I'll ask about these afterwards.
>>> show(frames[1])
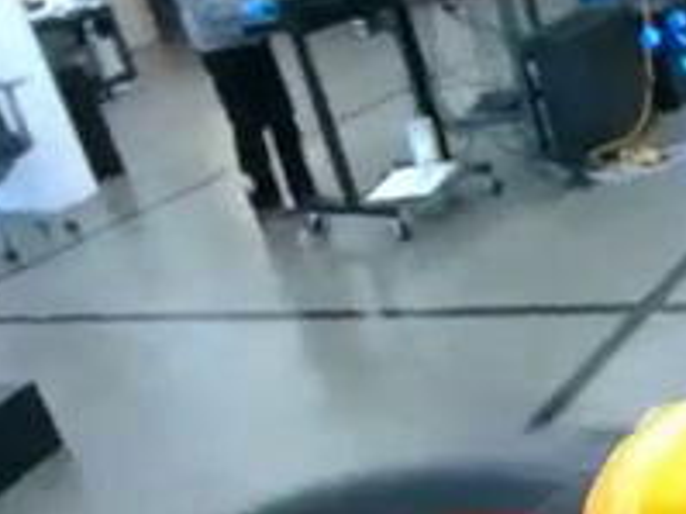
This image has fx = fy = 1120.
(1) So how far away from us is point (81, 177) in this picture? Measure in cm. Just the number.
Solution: 582
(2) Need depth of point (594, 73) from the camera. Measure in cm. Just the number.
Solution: 438
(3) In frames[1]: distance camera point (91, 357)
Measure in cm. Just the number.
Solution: 402
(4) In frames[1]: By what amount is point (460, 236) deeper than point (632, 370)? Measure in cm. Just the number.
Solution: 138
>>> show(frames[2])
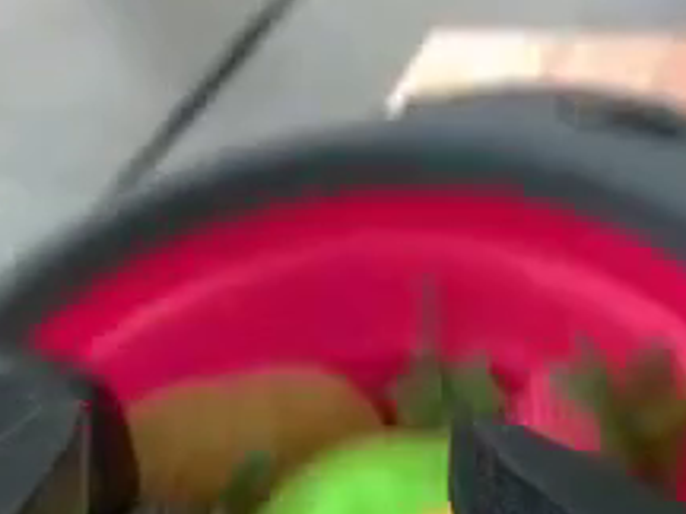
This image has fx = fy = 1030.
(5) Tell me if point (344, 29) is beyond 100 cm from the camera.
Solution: yes
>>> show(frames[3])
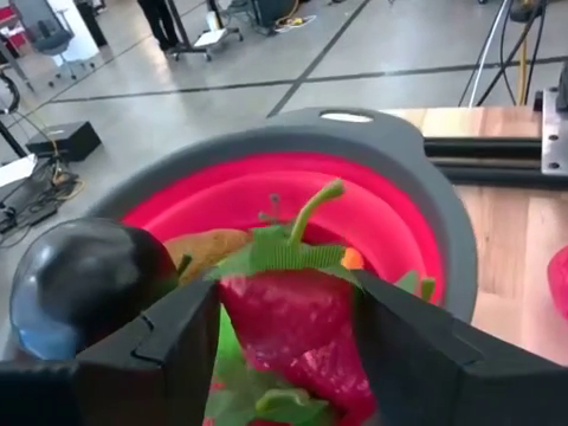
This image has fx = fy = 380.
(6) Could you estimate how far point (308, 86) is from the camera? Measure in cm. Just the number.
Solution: 281
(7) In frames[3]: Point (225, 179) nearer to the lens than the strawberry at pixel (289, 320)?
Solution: no
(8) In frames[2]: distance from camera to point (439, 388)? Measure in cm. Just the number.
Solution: 26
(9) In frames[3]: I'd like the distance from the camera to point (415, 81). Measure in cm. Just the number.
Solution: 249
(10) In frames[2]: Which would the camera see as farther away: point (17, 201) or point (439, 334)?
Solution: point (17, 201)
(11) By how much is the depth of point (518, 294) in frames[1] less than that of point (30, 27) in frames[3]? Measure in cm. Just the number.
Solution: 98
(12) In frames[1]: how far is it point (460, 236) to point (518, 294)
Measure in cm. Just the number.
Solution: 70
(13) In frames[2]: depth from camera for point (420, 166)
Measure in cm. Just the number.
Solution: 26
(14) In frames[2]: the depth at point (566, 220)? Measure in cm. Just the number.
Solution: 25
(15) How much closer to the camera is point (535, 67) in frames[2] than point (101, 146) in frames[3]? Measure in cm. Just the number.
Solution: 231
